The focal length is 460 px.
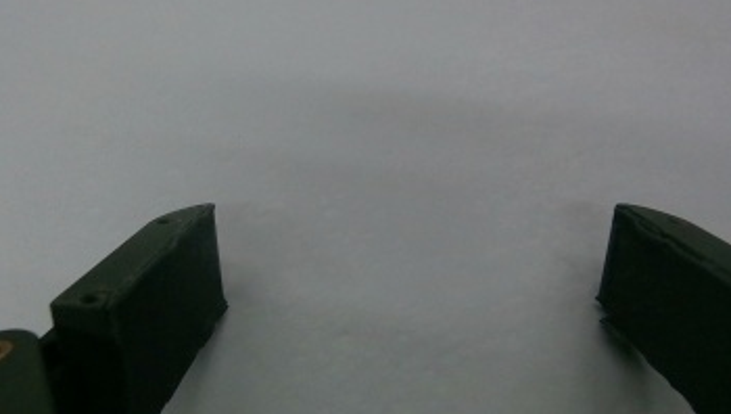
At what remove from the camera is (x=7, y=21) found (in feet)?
0.55

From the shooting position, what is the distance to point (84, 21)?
164 mm

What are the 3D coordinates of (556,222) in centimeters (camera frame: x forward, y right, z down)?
(13.1, 5.6, 0.5)

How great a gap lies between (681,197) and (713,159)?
0.02 m

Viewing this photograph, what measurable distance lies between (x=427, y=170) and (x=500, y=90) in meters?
0.04

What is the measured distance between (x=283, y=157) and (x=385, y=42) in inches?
2.15

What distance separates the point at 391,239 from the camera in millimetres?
130

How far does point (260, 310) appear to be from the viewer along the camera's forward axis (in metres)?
0.13

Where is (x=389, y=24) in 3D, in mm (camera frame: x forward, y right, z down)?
(157, 8, -64)

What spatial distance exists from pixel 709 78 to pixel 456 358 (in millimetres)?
127

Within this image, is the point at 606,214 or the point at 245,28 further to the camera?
the point at 245,28

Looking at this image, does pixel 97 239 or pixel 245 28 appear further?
pixel 245 28

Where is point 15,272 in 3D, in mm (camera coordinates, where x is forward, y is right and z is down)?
(133, -101, 19)

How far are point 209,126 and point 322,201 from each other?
4.6cm

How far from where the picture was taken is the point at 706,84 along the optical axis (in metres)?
0.15

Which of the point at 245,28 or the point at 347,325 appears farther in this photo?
the point at 245,28

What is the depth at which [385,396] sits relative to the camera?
0.12 metres

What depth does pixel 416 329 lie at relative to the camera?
122 millimetres

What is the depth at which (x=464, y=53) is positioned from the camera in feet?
0.51

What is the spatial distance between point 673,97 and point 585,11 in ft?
0.14

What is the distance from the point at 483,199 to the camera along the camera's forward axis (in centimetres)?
13.4
